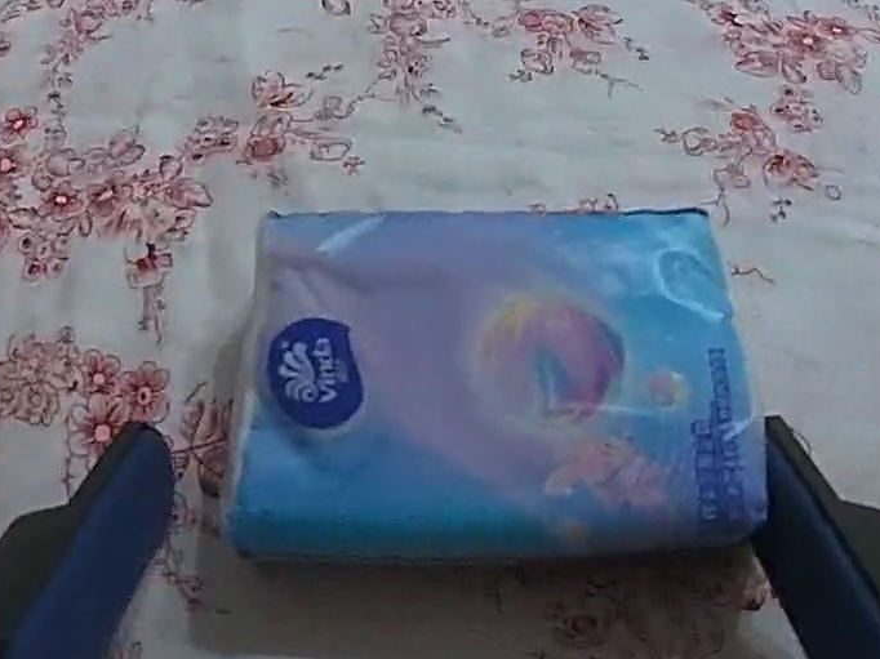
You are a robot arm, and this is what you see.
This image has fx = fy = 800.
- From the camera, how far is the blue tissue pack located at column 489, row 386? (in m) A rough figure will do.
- 0.10 metres.
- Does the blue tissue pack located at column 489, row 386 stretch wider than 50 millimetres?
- Yep.
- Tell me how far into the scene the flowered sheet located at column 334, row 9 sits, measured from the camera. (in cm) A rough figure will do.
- 18 centimetres.
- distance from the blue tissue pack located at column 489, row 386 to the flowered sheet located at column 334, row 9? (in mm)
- 115 millimetres.
